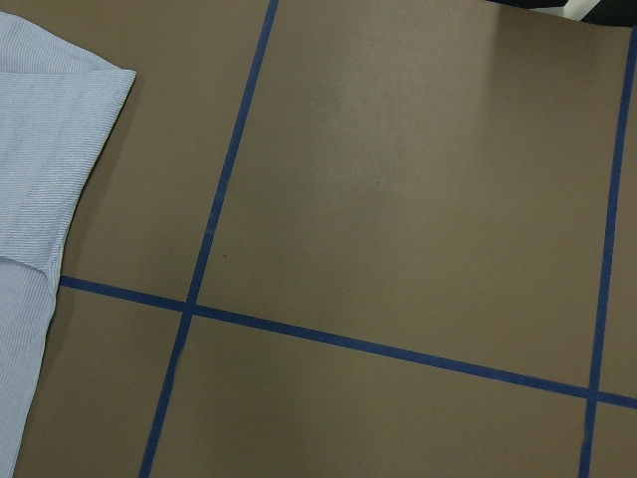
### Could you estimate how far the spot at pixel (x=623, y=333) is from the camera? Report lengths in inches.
About 17.9 inches.

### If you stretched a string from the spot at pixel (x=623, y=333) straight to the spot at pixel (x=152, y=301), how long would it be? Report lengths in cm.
About 46.4 centimeters.

